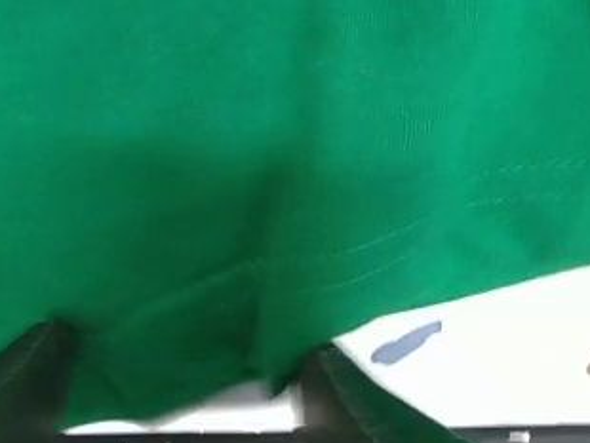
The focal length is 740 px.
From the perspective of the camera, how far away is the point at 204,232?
0.440ft

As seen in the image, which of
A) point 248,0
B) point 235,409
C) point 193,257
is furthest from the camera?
point 235,409

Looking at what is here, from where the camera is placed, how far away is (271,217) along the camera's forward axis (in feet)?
0.435

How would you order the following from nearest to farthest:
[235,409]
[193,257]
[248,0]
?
1. [248,0]
2. [193,257]
3. [235,409]

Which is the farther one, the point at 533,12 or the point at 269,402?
the point at 269,402

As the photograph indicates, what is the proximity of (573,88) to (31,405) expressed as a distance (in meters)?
0.102

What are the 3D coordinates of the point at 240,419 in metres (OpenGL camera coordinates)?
(-0.012, -0.043, -0.160)

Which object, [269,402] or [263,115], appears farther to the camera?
[269,402]

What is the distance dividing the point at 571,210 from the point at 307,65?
0.056 m

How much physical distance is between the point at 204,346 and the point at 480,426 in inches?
2.60

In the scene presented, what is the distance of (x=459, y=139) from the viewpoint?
0.424 ft

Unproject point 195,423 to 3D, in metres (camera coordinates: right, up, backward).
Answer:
(-0.022, -0.044, -0.160)

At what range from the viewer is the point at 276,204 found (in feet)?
0.431

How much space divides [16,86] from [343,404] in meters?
0.072

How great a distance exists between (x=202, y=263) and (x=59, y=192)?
29 millimetres

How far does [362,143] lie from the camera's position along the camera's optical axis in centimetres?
12.6

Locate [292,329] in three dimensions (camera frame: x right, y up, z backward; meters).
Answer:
(-0.001, -0.020, -0.141)

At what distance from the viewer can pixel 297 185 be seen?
5.08 inches

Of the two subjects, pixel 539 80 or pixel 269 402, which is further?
pixel 269 402

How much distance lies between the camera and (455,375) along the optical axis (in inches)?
6.29

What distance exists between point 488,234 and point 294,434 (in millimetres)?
61

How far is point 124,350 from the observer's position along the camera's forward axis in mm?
143

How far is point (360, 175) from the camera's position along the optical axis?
0.420ft
